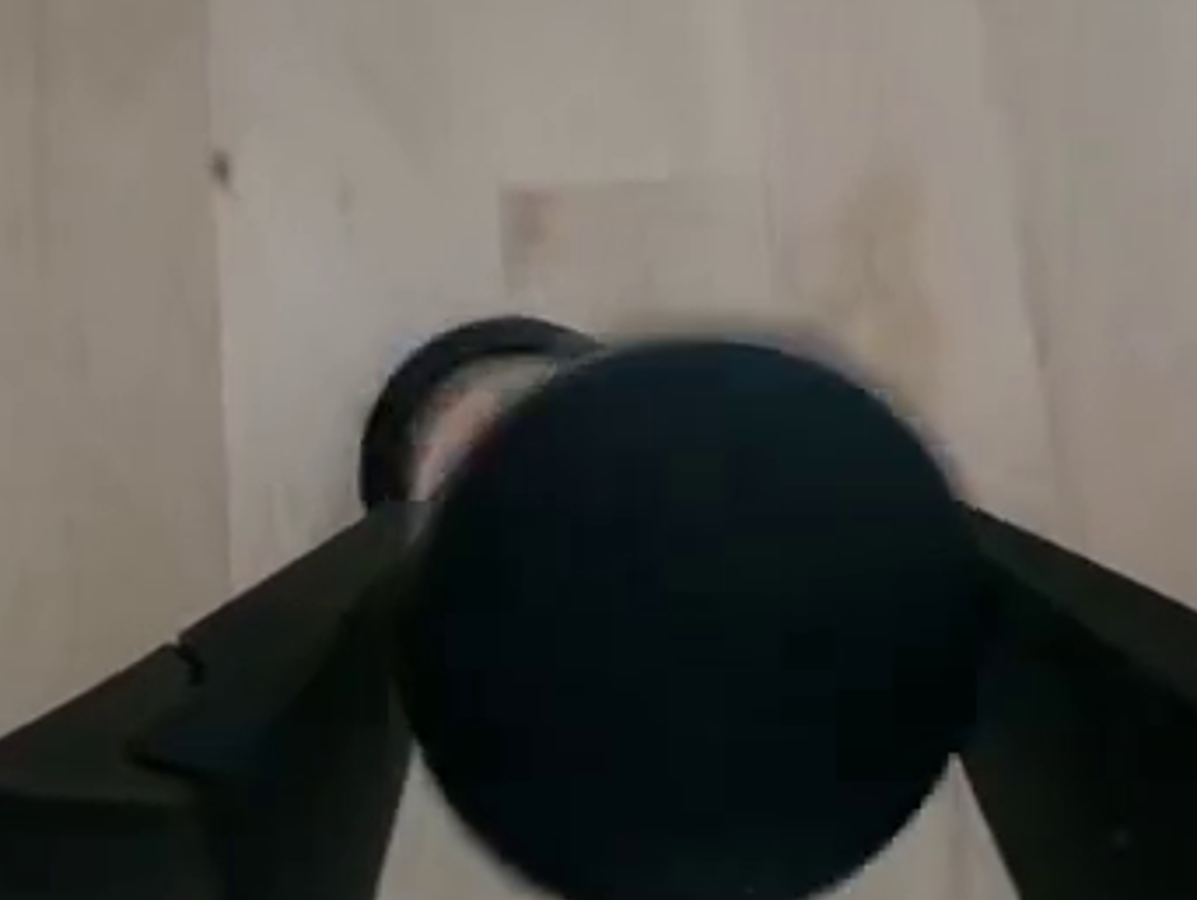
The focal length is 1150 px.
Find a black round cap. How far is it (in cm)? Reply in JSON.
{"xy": [684, 618], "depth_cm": 7.5}
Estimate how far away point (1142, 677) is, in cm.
7.0
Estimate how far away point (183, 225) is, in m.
0.18
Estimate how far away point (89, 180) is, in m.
0.18
